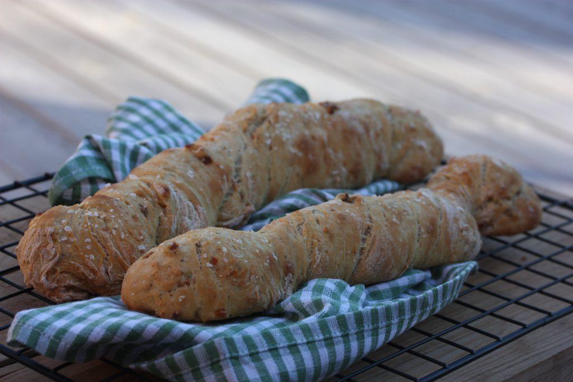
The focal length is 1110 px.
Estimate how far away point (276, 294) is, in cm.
64.4
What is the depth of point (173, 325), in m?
0.596
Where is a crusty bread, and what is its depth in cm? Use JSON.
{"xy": [222, 185], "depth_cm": 72.4}
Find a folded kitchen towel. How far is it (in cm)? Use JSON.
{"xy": [141, 140], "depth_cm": 84.4}
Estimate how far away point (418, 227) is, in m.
0.717
